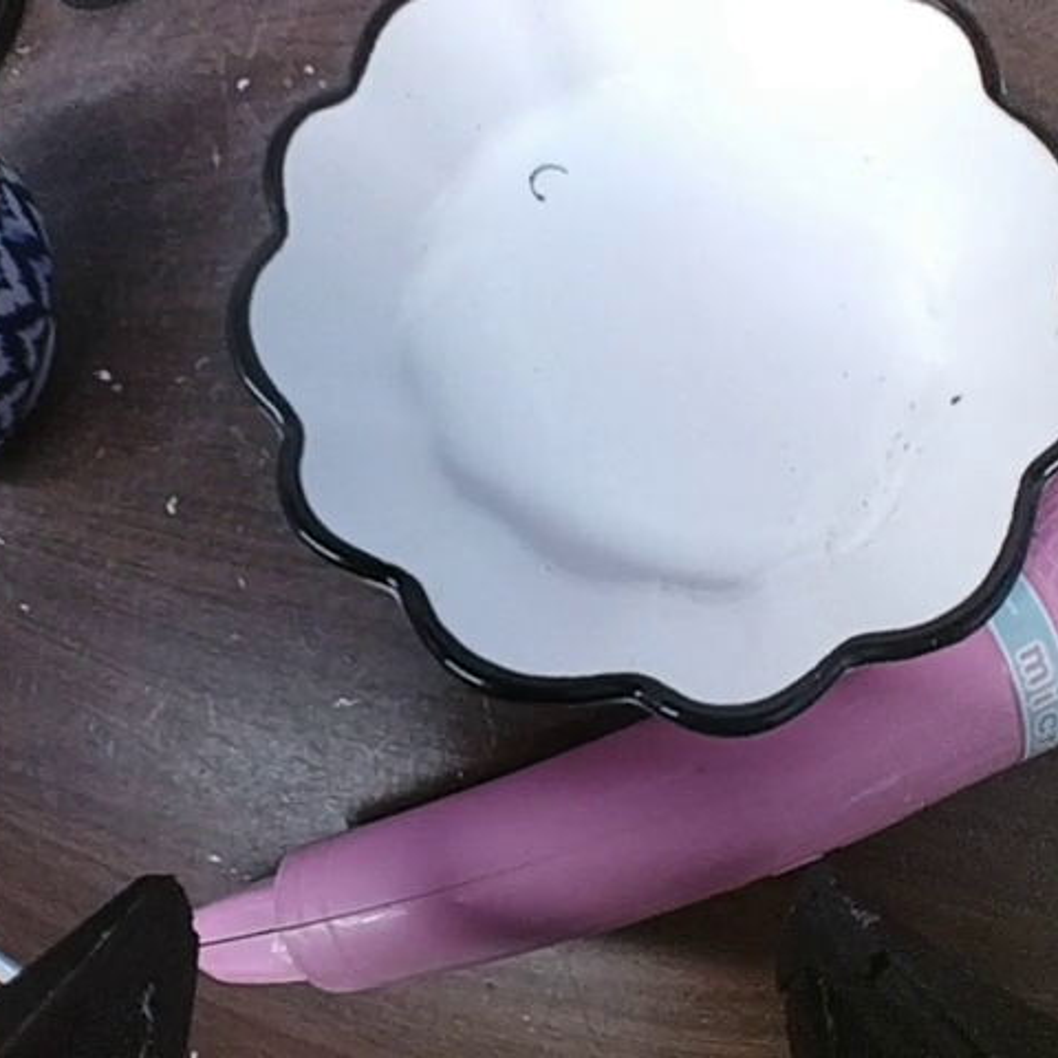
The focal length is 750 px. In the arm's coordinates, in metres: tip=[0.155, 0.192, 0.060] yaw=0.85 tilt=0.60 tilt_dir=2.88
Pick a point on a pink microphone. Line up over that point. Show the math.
Pink microphone: pixel (684, 827)
Spot straight below the gripper: (518, 881)
Offset right in the picture: about 0.025 m
Offset up in the picture: about 0.010 m
Picture right, in the arm's axes = (cos(yaw), sin(yaw)) = (cos(0.85), sin(0.85)) = (0.660, 0.751)
Picture up, in the arm's axes = (-sin(yaw), cos(yaw)) = (-0.751, 0.660)
Move = offset right * picture right + offset up * picture up = 0.025 * (0.660, 0.751) + 0.010 * (-0.751, 0.660) = (0.009, 0.025) m
New position = tip + move = (0.155, 0.192) + (0.009, 0.025) = (0.164, 0.217) m
Length of the move = sqrt(0.009^2 + 0.025^2) = 0.027 m
Lined up before moving (within 0.02 m)? 0.027 >= 0.02, so no
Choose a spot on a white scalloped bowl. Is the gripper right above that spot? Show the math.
White scalloped bowl: pixel (287, 331)
Spot straight below the gripper: (518, 881)
Offset right in the picture: about -0.035 m
Offset up in the picture: about 0.090 m
Picture right, in the arm's axes = (cos(yaw), sin(yaw)) = (cos(0.85), sin(0.85)) = (0.660, 0.751)
Picture up, in the arm's axes = (-sin(yaw), cos(yaw)) = (-0.751, 0.660)
Move = offset right * picture right + offset up * picture up = -0.035 * (0.660, 0.751) + 0.090 * (-0.751, 0.660) = (-0.091, 0.033) m
New position = tip + move = (0.155, 0.192) + (-0.091, 0.033) = (0.064, 0.225) m
Length of the move = sqrt((-0.091)^2 + 0.033^2) = 0.097 m
Lined up (within 0.02 m)? 0.097 >= 0.02, so no
